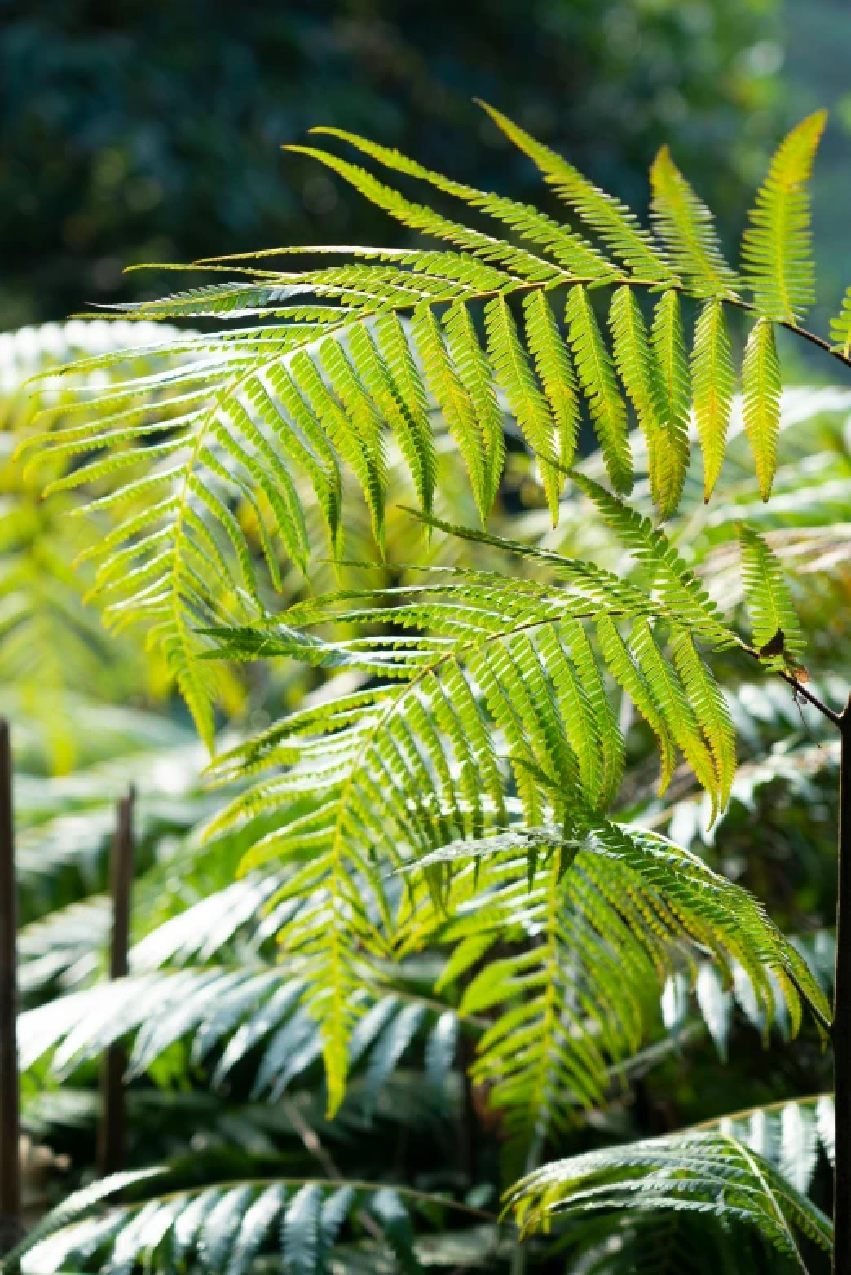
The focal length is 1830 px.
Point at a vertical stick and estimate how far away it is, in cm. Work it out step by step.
Position in the image: (118, 970)
Endpoints: (105, 1176), (131, 788)
Size in pixels = sqrt((131 - 105)^2 + (1176 - 788)^2) = 389 px
Actual size: about 43.4 cm
Depth = focal length * actual size / size in pixels = 1830 * 43.4 / 389 = 204.2 cm
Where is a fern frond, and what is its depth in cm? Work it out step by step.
Position in the image: (587, 952)
Endpoints: (444, 979), (763, 917)
Size in pixels = sqrt((763 - 444)^2 + (979 - 917)^2) = 325 px
Actual size: about 29.9 cm
Depth = focal length * actual size / size in pixels = 1830 * 29.9 / 325 = 168.4 cm
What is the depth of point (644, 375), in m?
1.360
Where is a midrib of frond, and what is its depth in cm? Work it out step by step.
Position in the image: (548, 1006)
Endpoints: (538, 1140), (558, 847)
Size in pixels = sqrt((558 - 538)^2 + (1140 - 847)^2) = 294 px
Actual size: about 28.4 cm
Depth = focal length * actual size / size in pixels = 1830 * 28.4 / 294 = 176.8 cm
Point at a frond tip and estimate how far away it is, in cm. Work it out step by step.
Position in the image: (675, 1189)
Endpoints: (519, 1182), (828, 1222)
Size in pixels = sqrt((828 - 519)^2 + (1222 - 1182)^2) = 312 px
Actual size: about 24.9 cm
Depth = focal length * actual size / size in pixels = 1830 * 24.9 / 312 = 146.0 cm
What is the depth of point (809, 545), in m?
2.111
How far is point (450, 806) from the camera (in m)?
1.463
